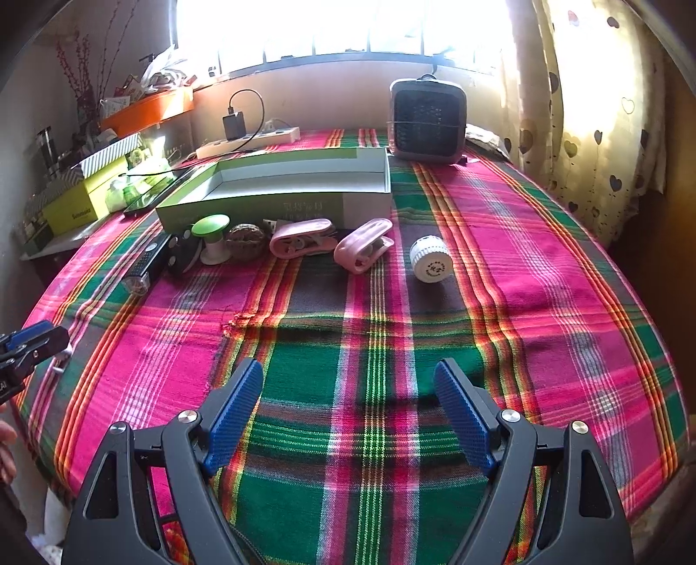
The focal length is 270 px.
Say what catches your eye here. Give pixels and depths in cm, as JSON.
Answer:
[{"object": "white cap", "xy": [429, 259], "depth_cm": 15.9}, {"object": "small dark fan heater", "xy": [427, 122], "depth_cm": 31.0}, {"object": "power strip", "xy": [248, 141], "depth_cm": 49.6}]

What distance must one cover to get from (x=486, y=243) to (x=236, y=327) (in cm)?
20.5

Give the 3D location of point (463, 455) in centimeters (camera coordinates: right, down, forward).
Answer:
(5.1, 7.2, 9.3)

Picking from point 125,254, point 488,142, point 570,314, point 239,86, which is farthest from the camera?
point 239,86

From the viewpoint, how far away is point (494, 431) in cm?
6.3

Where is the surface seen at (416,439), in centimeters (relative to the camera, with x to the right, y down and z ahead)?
(3.1, 6.5, 10.2)

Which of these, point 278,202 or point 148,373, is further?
point 278,202

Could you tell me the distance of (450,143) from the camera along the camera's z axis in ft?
1.046

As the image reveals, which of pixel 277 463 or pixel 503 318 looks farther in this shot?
pixel 503 318

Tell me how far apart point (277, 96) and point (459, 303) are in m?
0.686

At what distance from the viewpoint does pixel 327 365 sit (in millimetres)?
133

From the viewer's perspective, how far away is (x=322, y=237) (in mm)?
198

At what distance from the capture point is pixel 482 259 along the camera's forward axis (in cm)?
19.0

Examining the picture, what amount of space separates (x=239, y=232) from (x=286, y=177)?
0.171 metres

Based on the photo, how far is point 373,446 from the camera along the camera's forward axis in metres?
0.101

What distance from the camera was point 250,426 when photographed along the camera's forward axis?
109 millimetres

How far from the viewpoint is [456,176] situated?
32.1 centimetres

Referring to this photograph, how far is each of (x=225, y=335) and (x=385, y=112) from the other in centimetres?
64.9
